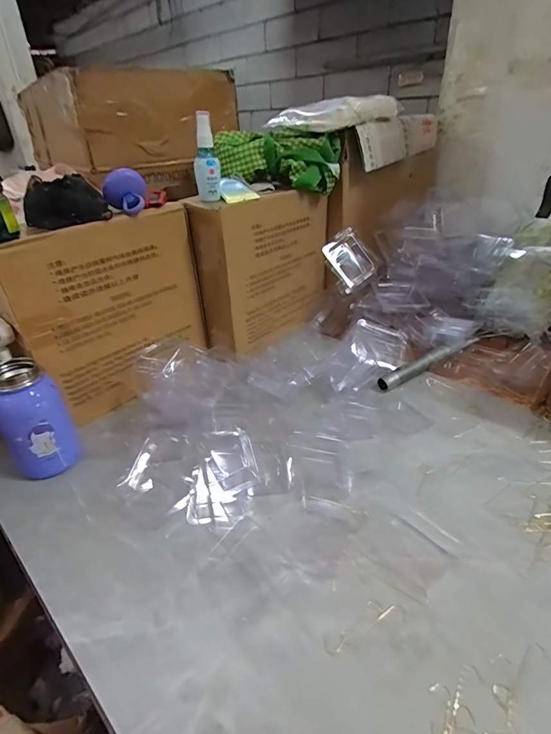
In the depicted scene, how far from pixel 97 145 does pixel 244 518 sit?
71.5cm

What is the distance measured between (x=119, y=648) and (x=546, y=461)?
1.682 ft

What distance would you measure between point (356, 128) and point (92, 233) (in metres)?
0.487

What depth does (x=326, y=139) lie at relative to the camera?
27.62 inches

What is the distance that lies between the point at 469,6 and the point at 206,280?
776 mm

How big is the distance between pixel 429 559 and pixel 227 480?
0.224 meters

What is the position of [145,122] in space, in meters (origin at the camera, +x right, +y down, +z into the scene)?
(-0.238, -0.447, 0.745)

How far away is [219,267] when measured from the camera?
67.2cm

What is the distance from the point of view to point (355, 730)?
290mm

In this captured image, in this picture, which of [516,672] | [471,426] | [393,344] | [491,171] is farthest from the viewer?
[491,171]

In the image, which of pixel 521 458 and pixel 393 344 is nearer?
pixel 521 458

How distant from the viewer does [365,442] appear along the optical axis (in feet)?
1.812

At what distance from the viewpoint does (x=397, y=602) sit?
14.34 inches

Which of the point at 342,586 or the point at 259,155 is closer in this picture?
the point at 342,586

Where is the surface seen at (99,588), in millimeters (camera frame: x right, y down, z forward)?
(-169, 214, 392)

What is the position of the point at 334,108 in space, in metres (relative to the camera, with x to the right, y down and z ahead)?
(0.100, -0.434, 0.682)

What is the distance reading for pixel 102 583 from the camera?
39.6 centimetres

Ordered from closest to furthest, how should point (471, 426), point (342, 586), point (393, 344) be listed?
point (342, 586)
point (471, 426)
point (393, 344)

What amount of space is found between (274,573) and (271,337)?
0.475m

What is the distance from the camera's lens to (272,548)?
42.0 centimetres

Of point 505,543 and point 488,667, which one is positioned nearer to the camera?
point 488,667

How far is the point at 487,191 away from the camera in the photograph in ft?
2.897

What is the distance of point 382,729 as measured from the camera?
291 mm
